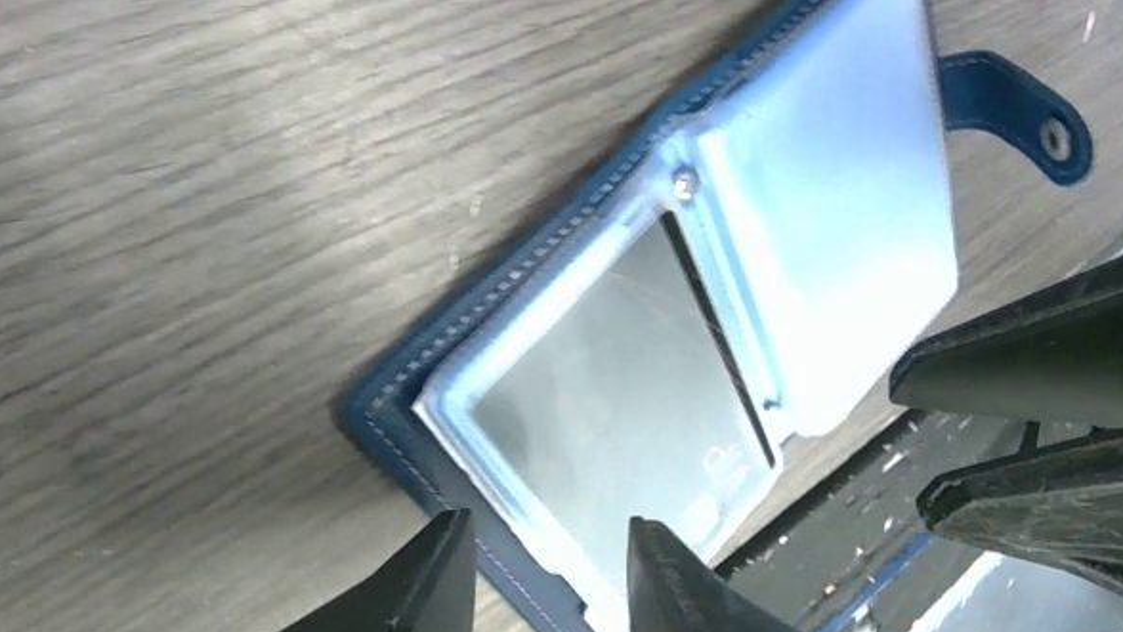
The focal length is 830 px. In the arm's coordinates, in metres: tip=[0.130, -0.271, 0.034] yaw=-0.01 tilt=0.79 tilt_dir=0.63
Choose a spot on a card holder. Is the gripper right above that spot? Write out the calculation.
Card holder: at (694, 319)
Going straight down, the gripper lands at: (511, 508)
Gap right in the picture ~ 0.046 m
Gap up in the picture ~ 0.028 m
Picture right, in the arm's axes = (cos(yaw), sin(yaw)) = (cos(-0.01), sin(-0.01)) = (1.000, -0.010)
Picture up, in the arm's axes = (-sin(yaw), cos(yaw)) = (0.010, 1.000)
Move = gap right * picture right + gap up * picture up = 0.046 * (1.000, -0.010) + 0.028 * (0.010, 1.000) = (0.046, 0.028) m
New position = tip + move = (0.130, -0.271) + (0.046, 0.028) = (0.176, -0.243) m
Distance to move = sqrt(0.046**2 + 0.028**2) = 0.054 m
Lined up (within 0.02 m)? 0.054 >= 0.02, so no
